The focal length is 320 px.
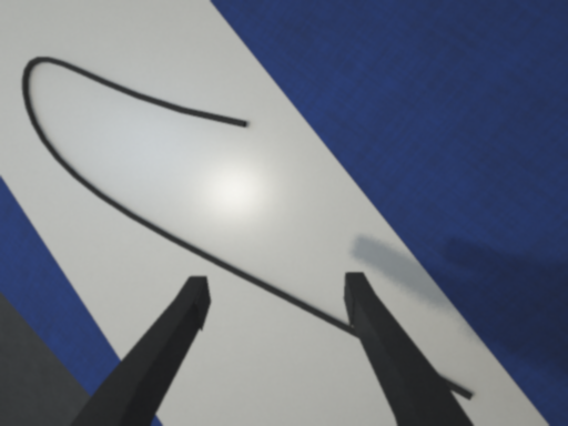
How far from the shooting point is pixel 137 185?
295 millimetres

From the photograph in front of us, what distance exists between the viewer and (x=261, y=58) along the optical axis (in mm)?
247

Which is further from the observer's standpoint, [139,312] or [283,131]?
[139,312]

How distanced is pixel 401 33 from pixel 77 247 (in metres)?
0.35

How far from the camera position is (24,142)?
33.4cm

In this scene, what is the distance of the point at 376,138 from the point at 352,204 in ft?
0.17

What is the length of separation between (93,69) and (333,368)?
33.8 centimetres

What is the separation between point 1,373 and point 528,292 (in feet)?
6.81

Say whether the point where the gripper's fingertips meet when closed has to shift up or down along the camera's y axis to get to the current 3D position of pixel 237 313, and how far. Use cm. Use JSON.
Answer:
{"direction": "down", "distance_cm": 5.1}

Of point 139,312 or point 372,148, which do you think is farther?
point 139,312

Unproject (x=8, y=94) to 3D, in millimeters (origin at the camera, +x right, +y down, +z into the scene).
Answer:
(-287, -123, 334)

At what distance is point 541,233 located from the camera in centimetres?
20.3

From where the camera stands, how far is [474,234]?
21.5 cm

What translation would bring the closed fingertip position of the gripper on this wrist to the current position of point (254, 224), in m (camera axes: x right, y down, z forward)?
(-0.021, -0.026, 0.111)

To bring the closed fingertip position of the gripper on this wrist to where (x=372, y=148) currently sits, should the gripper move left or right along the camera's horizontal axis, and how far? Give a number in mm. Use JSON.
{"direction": "right", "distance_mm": 67}

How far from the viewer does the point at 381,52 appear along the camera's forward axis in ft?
0.72

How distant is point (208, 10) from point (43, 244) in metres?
0.29

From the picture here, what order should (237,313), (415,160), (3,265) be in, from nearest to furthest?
(415,160) < (237,313) < (3,265)

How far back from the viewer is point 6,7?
0.32 metres

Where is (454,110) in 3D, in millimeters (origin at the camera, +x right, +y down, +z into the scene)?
(112, -67, 211)

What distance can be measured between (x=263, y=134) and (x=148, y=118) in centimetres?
11.1

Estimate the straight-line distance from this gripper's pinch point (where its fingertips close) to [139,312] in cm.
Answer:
21.8

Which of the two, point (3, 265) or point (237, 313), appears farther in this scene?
point (3, 265)

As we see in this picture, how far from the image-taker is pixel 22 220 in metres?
0.35

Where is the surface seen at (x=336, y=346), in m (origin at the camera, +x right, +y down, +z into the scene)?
(0.041, 0.105, 0.252)

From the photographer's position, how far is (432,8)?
20.9cm

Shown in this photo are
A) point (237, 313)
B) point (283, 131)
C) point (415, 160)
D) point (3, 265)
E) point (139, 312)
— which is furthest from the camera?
point (3, 265)
